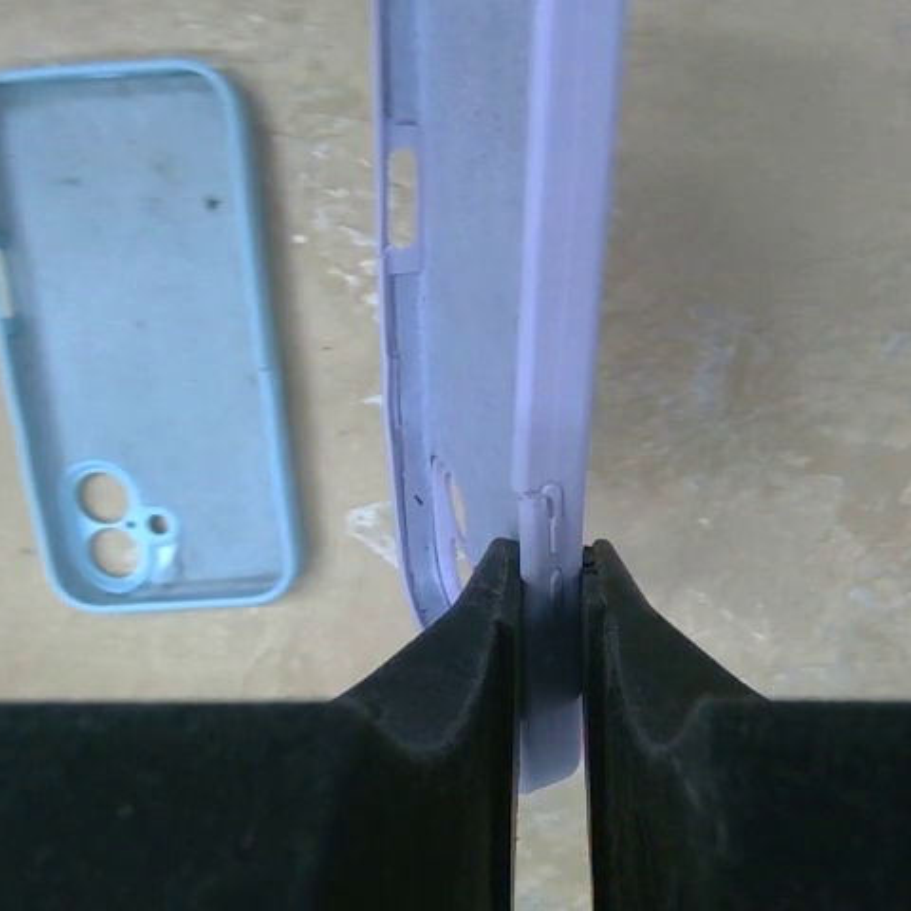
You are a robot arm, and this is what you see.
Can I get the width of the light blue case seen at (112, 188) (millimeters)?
approximately 77 millimeters
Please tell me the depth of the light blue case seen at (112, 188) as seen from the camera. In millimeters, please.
approximately 226 millimeters
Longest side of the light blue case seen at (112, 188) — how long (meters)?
approximately 0.15 meters
